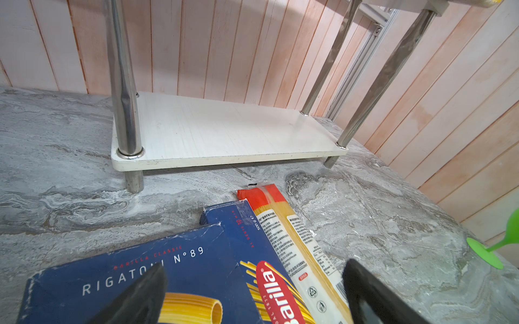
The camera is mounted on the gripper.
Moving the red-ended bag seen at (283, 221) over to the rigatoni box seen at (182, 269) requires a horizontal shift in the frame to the left.
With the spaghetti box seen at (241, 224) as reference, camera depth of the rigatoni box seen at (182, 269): closer.
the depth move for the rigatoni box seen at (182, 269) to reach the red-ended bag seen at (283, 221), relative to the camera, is farther
